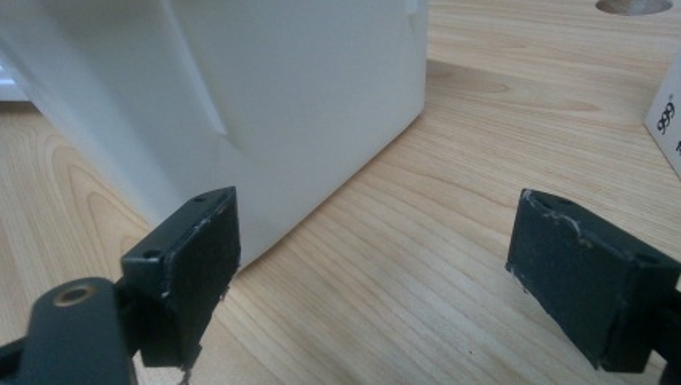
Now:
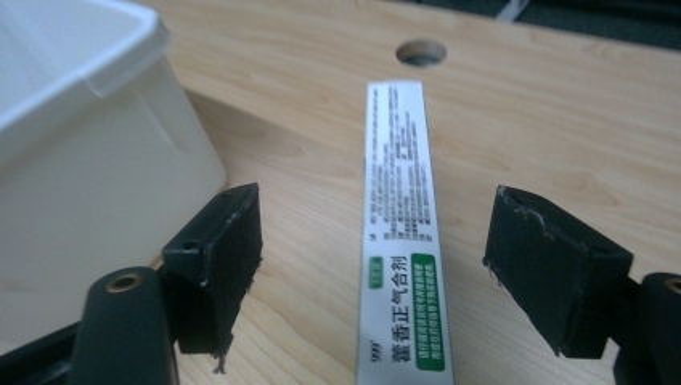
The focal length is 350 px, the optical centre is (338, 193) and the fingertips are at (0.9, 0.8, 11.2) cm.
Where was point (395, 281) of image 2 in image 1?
out of view
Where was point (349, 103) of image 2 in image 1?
[553, 47]
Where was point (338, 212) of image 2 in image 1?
[594, 144]
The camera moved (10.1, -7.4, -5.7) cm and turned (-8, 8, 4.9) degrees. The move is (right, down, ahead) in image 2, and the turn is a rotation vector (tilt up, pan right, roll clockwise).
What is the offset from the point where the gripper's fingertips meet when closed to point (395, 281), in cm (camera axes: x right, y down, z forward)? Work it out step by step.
In image 1: out of view, so can't triangulate
Estimated depth ≈ 11.3 cm
Right of the camera = (x - centre x) · depth / focal length = (395 - 338) · 11.3 / 350 = 1.8 cm
Down from the camera = (y - centre y) · depth / focal length = (281 - 193) · 11.3 / 350 = 2.8 cm
From the fingertips = (right, down, depth) - fingertips = (1.8, 2.8, 11.3) - (0.9, 0.8, 11.2) = (0.9, 2.0, 0.1) cm
Would the fingertips close on that exact spot? no
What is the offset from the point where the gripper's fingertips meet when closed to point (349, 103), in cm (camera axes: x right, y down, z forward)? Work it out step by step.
In image 1: (553, 47)
Lens distortion: small
With the camera's turn undone = (553, 47) rotated by (8, -8, -4.9) degrees = (488, -17)
Parallax in x = 488 - 349 = 139 px
Pixels from centre = 488 - 338 = 150 px
Depth = (focal length · move right - pixels from centre · move ahead) / parallax = (350 · 10.1 - 150 · (-5.7)) / 139 = (3535 - (-855)) / 139 = 4390 / 139 = 31.6 cm
Right of the camera = (x - centre x) · depth / focal length = (349 - 338) · 31.6 / 350 = 1.0 cm
Down from the camera = (y - centre y) · depth / focal length = (103 - 193) · 31.6 / 350 = -8.1 cm
From the fingertips = (right, down, depth) - fingertips = (1.0, -8.1, 31.6) - (0.9, 0.8, 11.2) = (0.1, -8.9, 20.4) cm
Would the fingertips close on that exact spot? no
